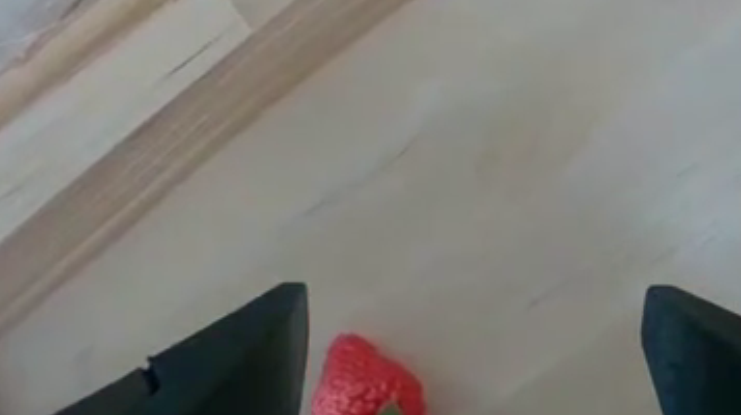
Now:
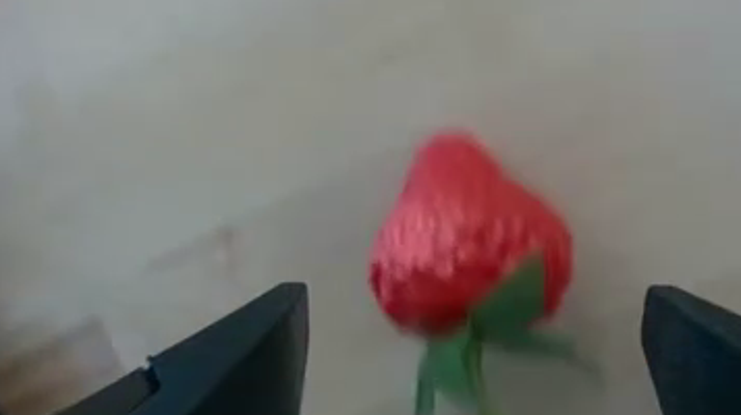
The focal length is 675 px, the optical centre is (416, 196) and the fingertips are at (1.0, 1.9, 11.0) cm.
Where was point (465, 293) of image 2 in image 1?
out of view
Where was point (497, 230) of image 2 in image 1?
[372, 392]
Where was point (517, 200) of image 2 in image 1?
[384, 371]
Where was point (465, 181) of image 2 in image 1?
[353, 366]
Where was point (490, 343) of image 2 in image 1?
out of view
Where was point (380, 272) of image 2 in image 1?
out of view
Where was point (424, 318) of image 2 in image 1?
out of view
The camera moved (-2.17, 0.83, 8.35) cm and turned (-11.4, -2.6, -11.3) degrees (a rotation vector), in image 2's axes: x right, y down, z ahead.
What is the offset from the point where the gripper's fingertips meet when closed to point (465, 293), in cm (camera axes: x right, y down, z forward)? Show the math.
In image 1: out of view, so can't triangulate
Estimated depth ~ 9.8 cm
Right of the camera = (x - centre x) * depth / focal length = (465 - 416) * 9.8 / 675 = 0.7 cm
Down from the camera = (y - centre y) * depth / focal length = (293 - 196) * 9.8 / 675 = 1.4 cm
From the fingertips = (right, down, depth) - fingertips = (0.7, 1.4, 9.8) - (1.0, 1.9, 11.0) = (-0.3, -0.5, -1.2) cm
Between the fingers? yes
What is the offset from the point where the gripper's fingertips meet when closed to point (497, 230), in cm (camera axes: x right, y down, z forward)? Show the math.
In image 1: (372, 392)
Lens distortion: small
Corrected for the turn = (372, 392) rotated by (11.4, 2.6, 11.3) degrees = (380, 244)
Parallax in x = 380 - 497 = -117 px
Pixels from centre = 380 - 416 = -36 px
Depth = (focal length * move right - pixels from centre * move ahead) / parallax = (675 * (-2.17) - (-36) * 8.35) / (-117) = (-1464.75 - (-300.6)) / (-117) = -1164.15 / (-117) = 10.0 cm
Right of the camera = (x - centre x) * depth / focal length = (497 - 416) * 10.0 / 675 = 1.2 cm
Down from the camera = (y - centre y) * depth / focal length = (230 - 196) * 10.0 / 675 = 0.5 cm
From the fingertips = (right, down, depth) - fingertips = (1.2, 0.5, 10.0) - (1.0, 1.9, 11.0) = (0.2, -1.4, -1.0) cm
Between the fingers? maybe
